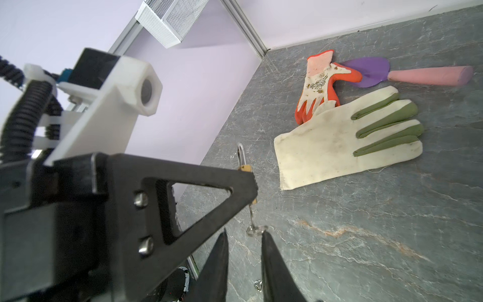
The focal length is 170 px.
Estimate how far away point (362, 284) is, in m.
0.234
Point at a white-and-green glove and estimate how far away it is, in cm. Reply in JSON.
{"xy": [339, 146], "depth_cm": 32.9}
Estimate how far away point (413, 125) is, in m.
0.263
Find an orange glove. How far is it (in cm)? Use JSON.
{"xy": [319, 83], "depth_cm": 41.8}
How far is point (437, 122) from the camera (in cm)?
25.7
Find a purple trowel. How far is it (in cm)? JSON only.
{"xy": [371, 72], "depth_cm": 35.6}
